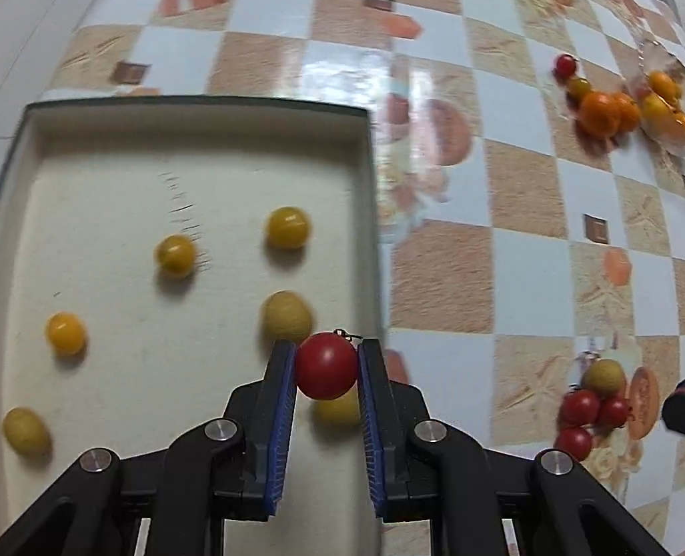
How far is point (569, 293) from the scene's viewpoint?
243 mm

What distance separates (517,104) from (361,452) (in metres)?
0.266

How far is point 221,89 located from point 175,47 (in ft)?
0.187

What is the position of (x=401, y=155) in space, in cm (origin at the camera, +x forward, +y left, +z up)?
(24.8, -3.7, 7.7)

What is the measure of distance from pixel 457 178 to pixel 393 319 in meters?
0.101

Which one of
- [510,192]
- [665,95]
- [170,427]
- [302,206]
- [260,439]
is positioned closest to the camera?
[260,439]

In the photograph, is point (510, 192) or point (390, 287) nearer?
point (390, 287)

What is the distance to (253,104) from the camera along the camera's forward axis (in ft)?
0.671

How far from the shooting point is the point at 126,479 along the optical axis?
0.068 metres

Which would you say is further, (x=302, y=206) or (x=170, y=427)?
(x=302, y=206)

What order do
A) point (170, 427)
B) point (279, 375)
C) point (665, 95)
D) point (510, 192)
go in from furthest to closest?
1. point (665, 95)
2. point (510, 192)
3. point (170, 427)
4. point (279, 375)

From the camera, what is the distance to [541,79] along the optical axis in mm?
290

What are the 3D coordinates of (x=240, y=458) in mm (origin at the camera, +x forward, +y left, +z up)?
(76, 20, -37)

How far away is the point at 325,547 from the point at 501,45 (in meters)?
0.383

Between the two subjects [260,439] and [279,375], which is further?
[279,375]

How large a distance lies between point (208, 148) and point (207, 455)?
193 millimetres

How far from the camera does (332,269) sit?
0.220m

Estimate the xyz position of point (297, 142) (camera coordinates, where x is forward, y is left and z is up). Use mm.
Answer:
(233, 26, 80)

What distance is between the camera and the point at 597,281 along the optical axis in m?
0.249

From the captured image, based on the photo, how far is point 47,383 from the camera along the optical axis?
17.5 centimetres

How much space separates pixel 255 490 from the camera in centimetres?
6.9

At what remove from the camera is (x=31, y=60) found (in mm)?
817

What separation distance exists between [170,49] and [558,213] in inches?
11.76
